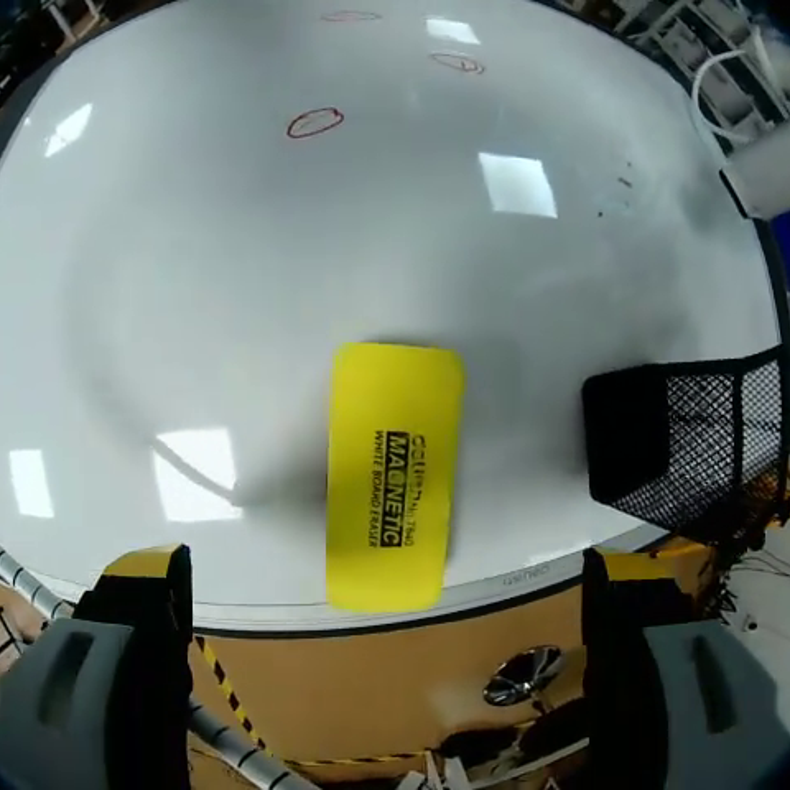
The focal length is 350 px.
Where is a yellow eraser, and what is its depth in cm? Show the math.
Pixel: (395, 394)
Opposite edges: (328, 474), (453, 484)
Size in pixels = √((453 − 328)² + (484 − 474)²) = 125 px
Physical size ≈ 4.7 cm
Distance = focal length × physical size / size in pixels = 350 × 4.7 / 125 = 13.2 cm
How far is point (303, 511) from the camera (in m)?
0.15
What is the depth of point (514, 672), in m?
1.02
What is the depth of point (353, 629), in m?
0.16
